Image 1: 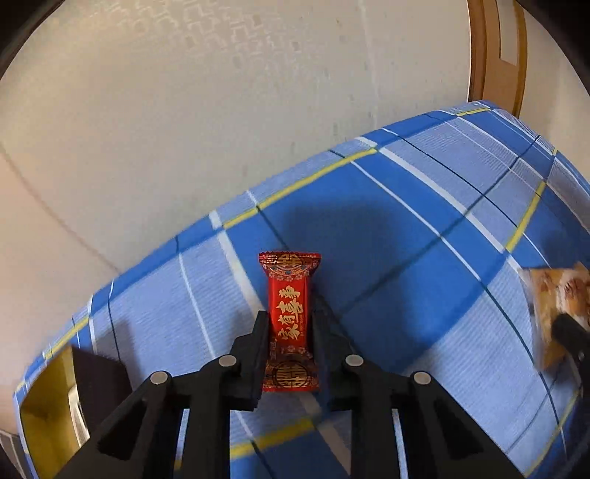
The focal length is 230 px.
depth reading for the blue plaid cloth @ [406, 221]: 6 inches
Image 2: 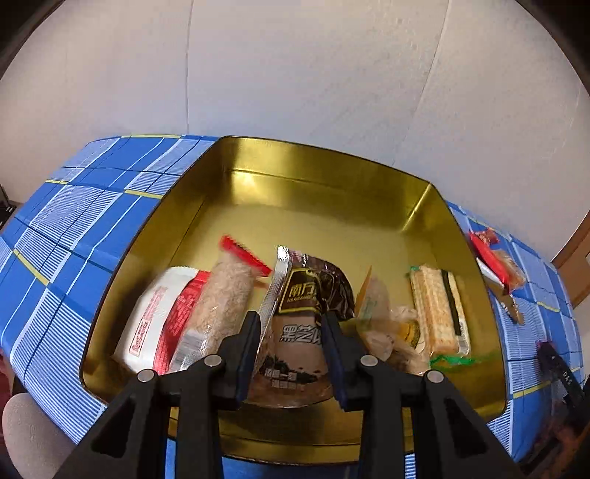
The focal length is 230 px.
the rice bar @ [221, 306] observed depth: 5 inches
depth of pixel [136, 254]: 5 inches
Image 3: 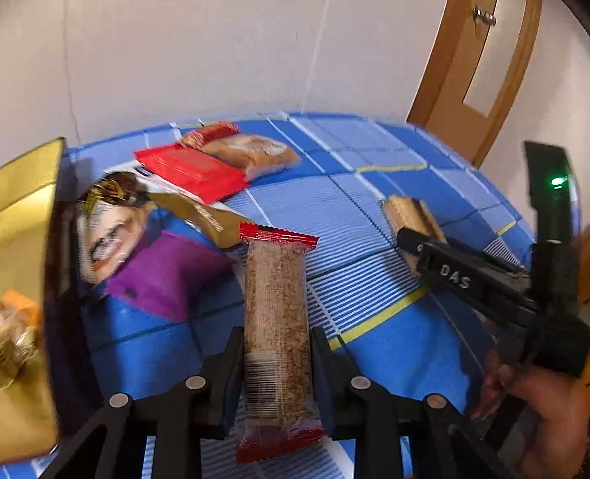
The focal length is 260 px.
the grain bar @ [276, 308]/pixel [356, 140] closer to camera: the grain bar @ [276, 308]
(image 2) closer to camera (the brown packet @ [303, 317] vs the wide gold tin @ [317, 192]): the brown packet
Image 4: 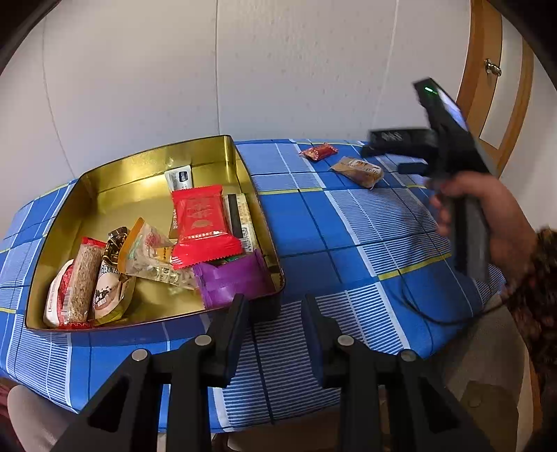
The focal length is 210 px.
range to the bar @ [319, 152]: 14 inches
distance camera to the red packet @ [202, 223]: 7 inches
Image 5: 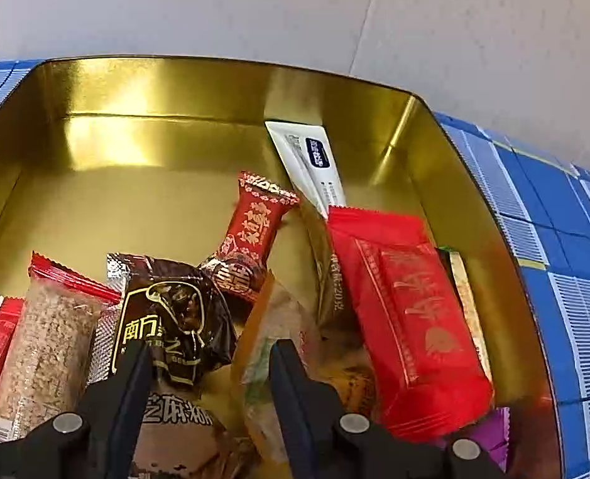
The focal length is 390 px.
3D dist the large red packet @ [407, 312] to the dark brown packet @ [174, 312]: 4 inches
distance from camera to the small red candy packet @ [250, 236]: 7 inches
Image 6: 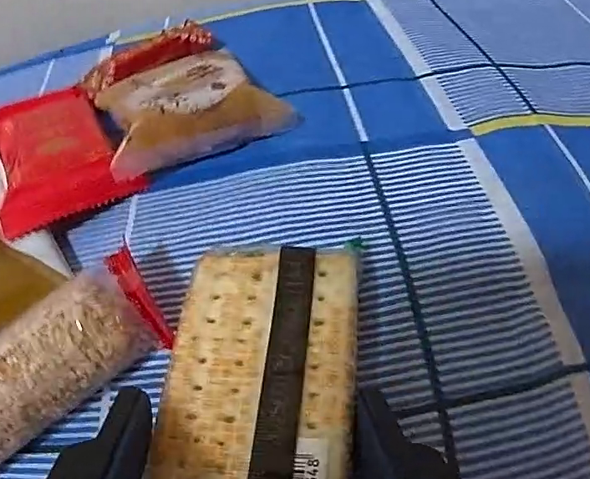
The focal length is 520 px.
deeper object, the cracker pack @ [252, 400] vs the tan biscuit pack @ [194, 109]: the tan biscuit pack
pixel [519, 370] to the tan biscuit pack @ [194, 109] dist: 6 inches
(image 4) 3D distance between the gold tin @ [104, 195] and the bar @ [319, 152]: 15 inches
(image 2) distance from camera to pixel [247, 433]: 4 inches
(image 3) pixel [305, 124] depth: 14 inches
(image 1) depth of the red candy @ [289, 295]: 4 inches
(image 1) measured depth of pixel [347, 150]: 8 inches
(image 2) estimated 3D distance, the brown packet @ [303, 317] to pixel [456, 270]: 7 inches
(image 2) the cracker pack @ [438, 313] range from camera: 6 inches
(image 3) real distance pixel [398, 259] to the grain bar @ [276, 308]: 5 inches
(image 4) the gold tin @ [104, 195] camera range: 11 inches
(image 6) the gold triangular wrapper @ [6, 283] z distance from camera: 6 inches
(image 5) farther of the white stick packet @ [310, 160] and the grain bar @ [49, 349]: the white stick packet
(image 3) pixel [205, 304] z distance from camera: 6 inches
